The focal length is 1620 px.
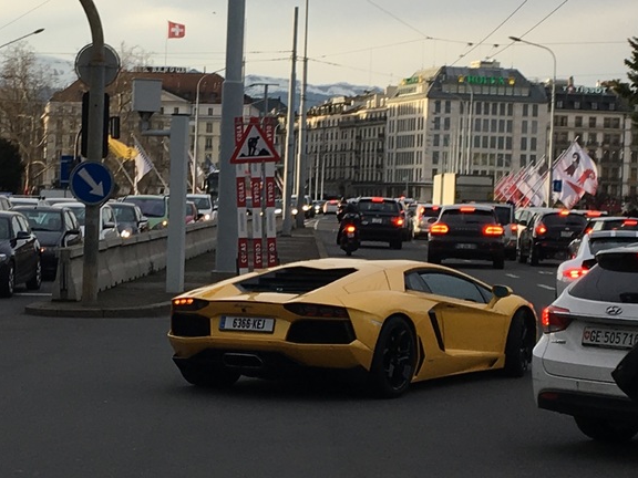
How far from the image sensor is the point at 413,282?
45.3 ft

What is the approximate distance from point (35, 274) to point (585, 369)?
63.5 feet

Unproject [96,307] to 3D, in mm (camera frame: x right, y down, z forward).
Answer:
(-3065, 940, 22376)

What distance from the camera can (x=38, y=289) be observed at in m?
28.6

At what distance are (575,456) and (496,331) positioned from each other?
466 centimetres

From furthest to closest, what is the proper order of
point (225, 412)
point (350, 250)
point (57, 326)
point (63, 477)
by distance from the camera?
point (350, 250)
point (57, 326)
point (225, 412)
point (63, 477)

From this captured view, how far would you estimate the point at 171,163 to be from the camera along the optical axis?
25482 millimetres

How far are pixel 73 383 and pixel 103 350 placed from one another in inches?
128

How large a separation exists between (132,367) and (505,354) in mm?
3518

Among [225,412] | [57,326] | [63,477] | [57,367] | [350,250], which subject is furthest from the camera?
[350,250]

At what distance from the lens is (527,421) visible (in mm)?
11875

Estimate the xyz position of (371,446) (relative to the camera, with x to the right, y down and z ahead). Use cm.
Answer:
(34, 133, 1040)

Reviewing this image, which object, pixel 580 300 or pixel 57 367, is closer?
pixel 580 300

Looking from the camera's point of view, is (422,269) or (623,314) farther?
(422,269)

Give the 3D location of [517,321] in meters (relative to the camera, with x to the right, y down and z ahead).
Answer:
(1.86, 0.77, 15.12)

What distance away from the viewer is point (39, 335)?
1889 cm

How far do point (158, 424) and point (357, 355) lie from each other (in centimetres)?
193

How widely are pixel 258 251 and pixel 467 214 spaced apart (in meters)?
14.2

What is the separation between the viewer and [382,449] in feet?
33.7

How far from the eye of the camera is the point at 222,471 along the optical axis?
928 centimetres

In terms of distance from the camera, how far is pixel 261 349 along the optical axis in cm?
1268

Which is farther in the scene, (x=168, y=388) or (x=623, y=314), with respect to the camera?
(x=168, y=388)

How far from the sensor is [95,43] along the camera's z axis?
22.3 m
